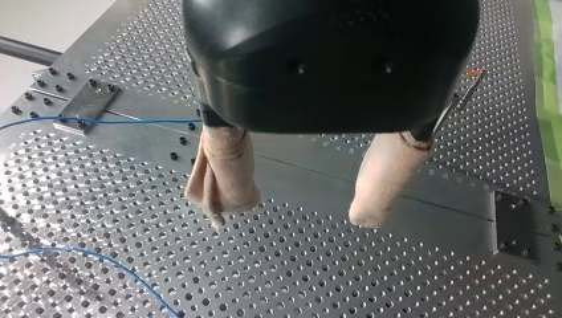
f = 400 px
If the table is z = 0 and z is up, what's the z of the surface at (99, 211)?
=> Approx. 0.000 m.
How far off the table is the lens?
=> Approx. 0.451 m.
